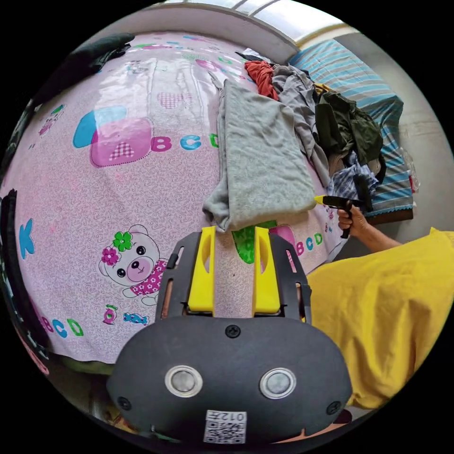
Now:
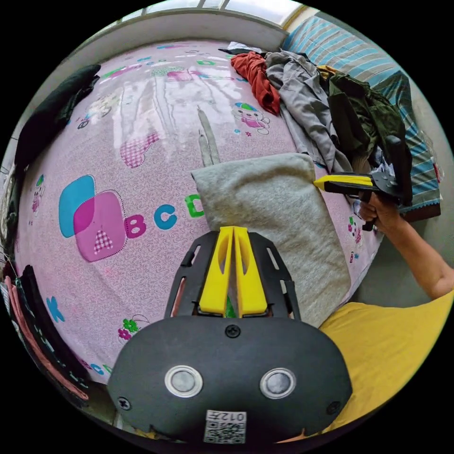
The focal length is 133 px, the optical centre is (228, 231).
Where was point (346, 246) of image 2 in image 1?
[321, 215]
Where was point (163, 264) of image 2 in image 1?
[181, 174]
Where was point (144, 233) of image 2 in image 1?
[168, 150]
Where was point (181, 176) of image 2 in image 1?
[206, 122]
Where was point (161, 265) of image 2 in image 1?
[179, 175]
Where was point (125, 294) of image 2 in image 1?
[130, 200]
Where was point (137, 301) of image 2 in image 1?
[142, 208]
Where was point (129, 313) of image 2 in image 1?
[126, 223]
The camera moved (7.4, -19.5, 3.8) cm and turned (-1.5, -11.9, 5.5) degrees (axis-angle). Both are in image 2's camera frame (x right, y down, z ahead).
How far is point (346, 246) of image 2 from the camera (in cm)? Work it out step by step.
Match in image 1: (321, 215)
Lens distortion: too large to triangulate
Estimated depth ≈ 40.6 cm
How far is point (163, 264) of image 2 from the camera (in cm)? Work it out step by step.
Match in image 1: (181, 174)
Lens distortion: too large to triangulate
Estimated depth ≈ 25.2 cm
